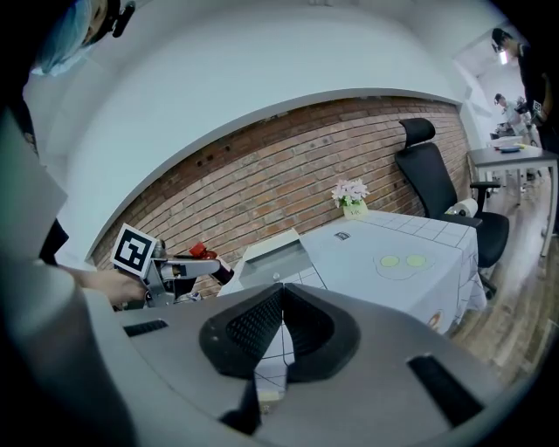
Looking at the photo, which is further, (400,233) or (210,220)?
(210,220)

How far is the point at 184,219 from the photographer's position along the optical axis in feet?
2.414

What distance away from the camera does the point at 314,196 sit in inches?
28.59

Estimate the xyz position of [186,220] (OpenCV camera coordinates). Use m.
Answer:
(-0.605, -0.003, 0.737)

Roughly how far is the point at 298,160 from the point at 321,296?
73.2 centimetres

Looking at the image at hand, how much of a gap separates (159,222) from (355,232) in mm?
1186

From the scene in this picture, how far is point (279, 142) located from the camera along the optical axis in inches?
26.80

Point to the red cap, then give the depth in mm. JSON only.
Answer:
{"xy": [199, 251], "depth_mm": 239}

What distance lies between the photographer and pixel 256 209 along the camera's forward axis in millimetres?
733

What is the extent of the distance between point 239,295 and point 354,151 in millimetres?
903

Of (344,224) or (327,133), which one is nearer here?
(344,224)

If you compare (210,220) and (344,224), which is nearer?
(344,224)

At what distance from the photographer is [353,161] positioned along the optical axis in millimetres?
699

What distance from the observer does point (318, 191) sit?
0.722 meters

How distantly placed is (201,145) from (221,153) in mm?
122

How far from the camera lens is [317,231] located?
2.270 feet

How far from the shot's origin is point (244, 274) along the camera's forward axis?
444 mm

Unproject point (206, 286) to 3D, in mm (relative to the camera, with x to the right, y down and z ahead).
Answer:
(-526, 464, 800)
